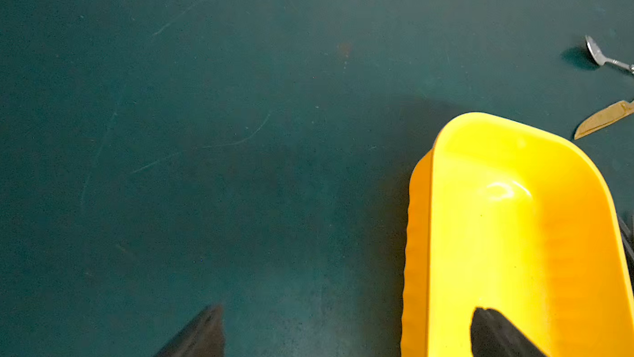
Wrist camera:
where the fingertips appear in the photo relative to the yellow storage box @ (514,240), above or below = below
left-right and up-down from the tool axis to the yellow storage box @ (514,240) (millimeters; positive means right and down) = (150, 104)
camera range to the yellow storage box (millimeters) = 281
